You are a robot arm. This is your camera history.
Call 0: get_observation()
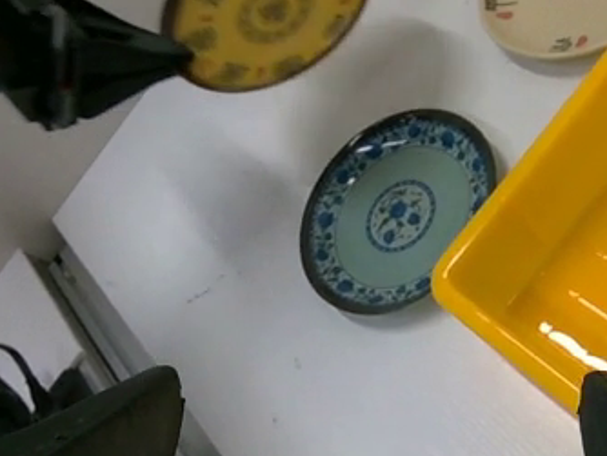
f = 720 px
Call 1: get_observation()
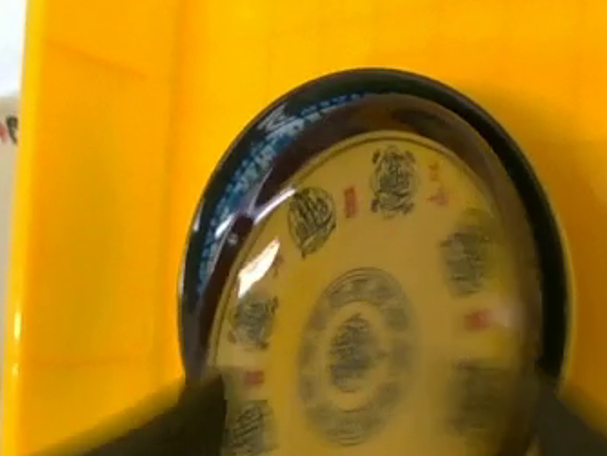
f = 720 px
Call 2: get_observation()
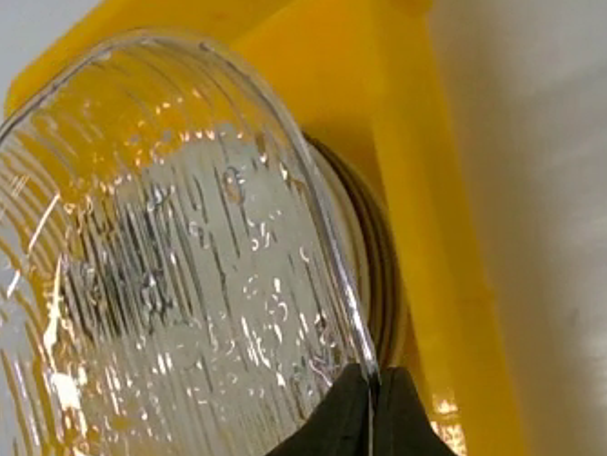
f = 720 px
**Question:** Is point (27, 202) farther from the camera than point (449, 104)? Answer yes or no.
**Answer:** no

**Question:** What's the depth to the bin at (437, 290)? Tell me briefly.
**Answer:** 22.7 centimeters from the camera.

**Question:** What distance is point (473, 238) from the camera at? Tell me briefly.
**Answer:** Close to 27.8 centimeters.

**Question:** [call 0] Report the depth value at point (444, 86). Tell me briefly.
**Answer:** Point (444, 86) sits about 51.4 centimeters away.

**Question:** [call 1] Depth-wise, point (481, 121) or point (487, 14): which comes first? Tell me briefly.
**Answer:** Closer: point (481, 121)

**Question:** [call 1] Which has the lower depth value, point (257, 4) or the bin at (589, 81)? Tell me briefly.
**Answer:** The bin at (589, 81) is closer to the camera.

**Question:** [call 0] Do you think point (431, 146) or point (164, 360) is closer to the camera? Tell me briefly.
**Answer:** Point (431, 146) is nearer the lens.

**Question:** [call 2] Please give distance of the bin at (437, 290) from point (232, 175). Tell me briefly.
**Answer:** approx 8.5 centimeters

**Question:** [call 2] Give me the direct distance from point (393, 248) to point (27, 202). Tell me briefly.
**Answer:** About 13.3 centimeters.

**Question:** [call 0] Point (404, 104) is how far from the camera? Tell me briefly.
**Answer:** Around 53.2 centimeters.

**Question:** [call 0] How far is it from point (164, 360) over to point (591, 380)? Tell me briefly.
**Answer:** roughly 47.7 centimeters

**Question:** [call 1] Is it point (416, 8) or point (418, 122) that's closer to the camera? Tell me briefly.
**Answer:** I'd say point (418, 122).

